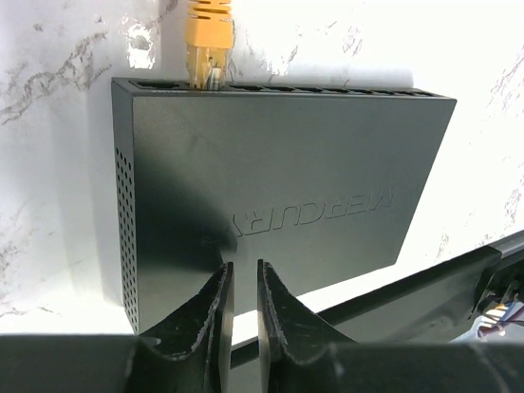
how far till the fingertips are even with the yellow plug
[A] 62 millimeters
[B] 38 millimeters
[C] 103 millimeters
B
